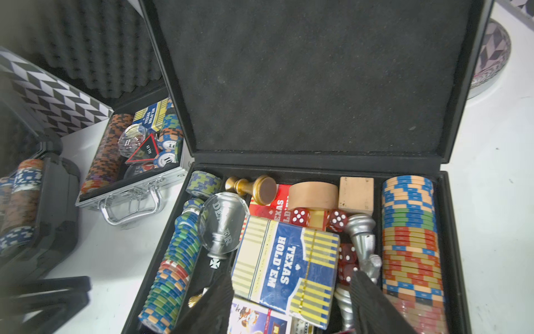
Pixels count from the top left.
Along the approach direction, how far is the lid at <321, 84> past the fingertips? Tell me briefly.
5.4 inches or so.
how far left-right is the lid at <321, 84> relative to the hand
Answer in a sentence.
That's 1.7 inches to the right.
